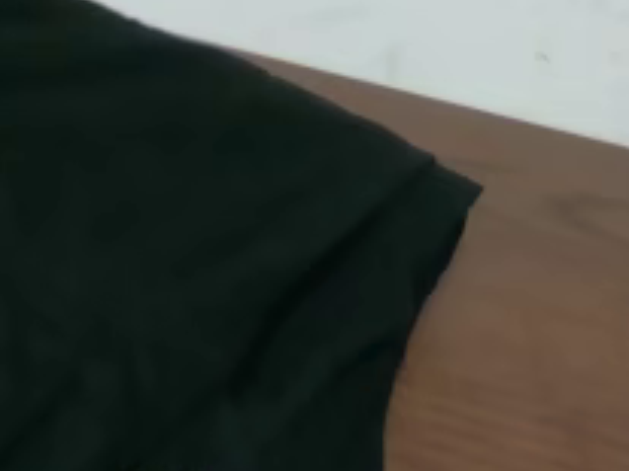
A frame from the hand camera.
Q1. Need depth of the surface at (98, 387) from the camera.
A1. Approximately 25.9 cm.

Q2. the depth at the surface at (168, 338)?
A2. Approximately 28.0 cm.

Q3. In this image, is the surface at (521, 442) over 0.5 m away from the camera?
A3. No.

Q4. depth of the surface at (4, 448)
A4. Approximately 23.8 cm.

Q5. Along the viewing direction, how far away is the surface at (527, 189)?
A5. Approximately 52.4 cm.

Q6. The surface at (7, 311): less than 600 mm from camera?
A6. Yes.

